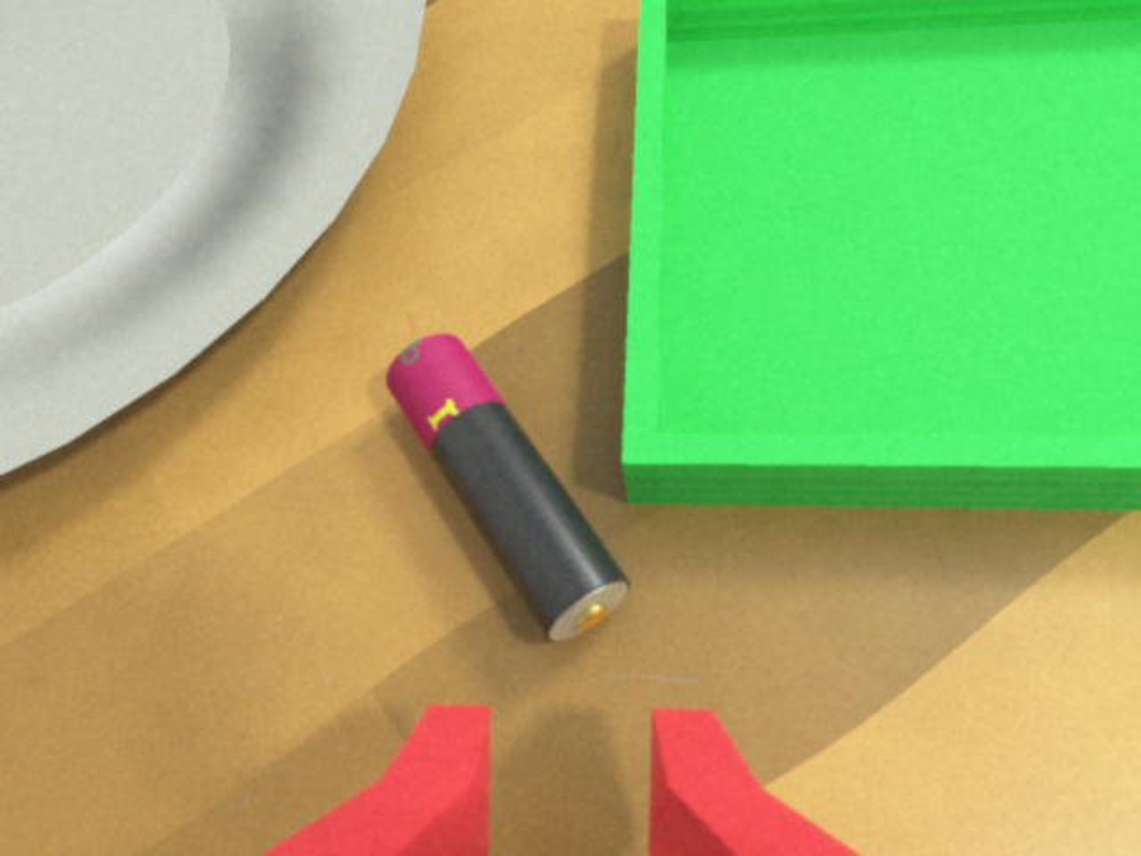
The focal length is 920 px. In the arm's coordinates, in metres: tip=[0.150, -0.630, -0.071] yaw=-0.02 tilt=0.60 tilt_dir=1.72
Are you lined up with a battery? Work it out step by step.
Battery: at (507, 487)
Going straight down, the gripper lands at: (587, 799)
Offset right in the picture ≈ -0.010 m
Offset up in the picture ≈ 0.040 m
Picture right, in the arm's axes = (cos(yaw), sin(yaw)) = (cos(-0.02), sin(-0.02)) = (1.000, -0.020)
Picture up, in the arm's axes = (-sin(yaw), cos(yaw)) = (0.020, 1.000)
Move = offset right × picture right + offset up × picture up = -0.010 × (1.000, -0.020) + 0.040 × (0.020, 1.000) = (-0.009, 0.040) m
Target = tip + move = (0.150, -0.630) + (-0.009, 0.040) = (0.141, -0.590) m
Length of the move = √((-0.009)² + 0.040²) = 0.041 m
Lined up (within 0.02 m)? 0.041 ≥ 0.02, so no
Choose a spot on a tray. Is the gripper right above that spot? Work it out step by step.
Tray: at (886, 255)
Going straight down, the gripper lands at: (587, 799)
Offset right in the picture ≈ 0.050 m
Offset up in the picture ≈ 0.086 m
Picture right, in the arm's axes = (cos(yaw), sin(yaw)) = (cos(-0.02), sin(-0.02)) = (1.000, -0.020)
Picture up, in the arm's axes = (-sin(yaw), cos(yaw)) = (0.020, 1.000)
Move = offset right × picture right + offset up × picture up = 0.050 × (1.000, -0.020) + 0.086 × (0.020, 1.000) = (0.052, 0.085) m
Target = tip + move = (0.150, -0.630) + (0.052, 0.085) = (0.202, -0.545) m
Length of the move = √(0.052² + 0.085²) = 0.100 m
Lined up (within 0.02 m)? 0.100 ≥ 0.02, so no
